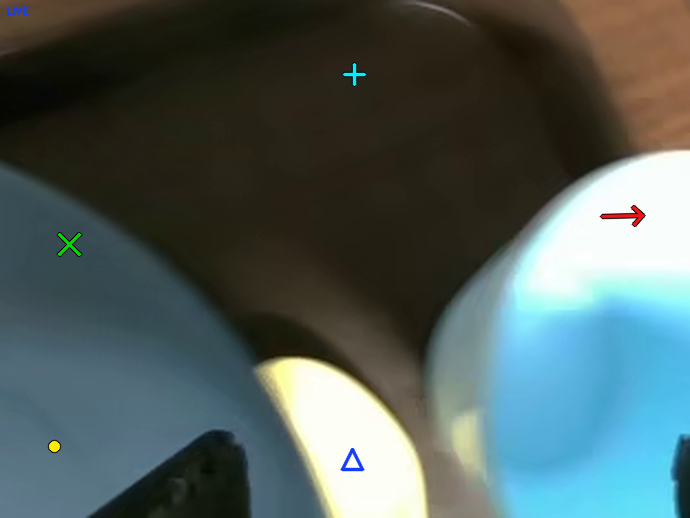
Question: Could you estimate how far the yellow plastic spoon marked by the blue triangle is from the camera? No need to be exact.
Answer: 0.18 metres

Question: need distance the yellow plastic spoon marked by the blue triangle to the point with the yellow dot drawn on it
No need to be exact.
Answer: 0.07 metres

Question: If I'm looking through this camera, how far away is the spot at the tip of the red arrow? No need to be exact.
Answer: 0.12 metres

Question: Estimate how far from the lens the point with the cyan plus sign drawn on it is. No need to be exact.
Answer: 0.19 metres

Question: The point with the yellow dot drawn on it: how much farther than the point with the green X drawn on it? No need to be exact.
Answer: 0.04 metres

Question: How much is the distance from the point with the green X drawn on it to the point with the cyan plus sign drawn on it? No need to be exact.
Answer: 0.09 metres

